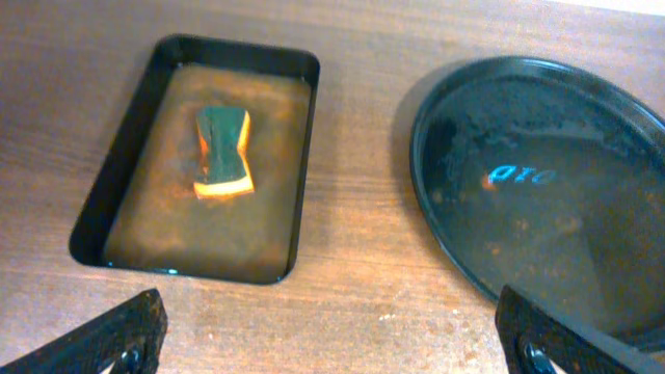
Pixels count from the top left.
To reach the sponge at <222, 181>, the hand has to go left.
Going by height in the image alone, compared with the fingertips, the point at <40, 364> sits lower.
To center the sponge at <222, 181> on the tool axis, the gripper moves 0.104 m left and 0.063 m down.
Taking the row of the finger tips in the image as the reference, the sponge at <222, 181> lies above it.
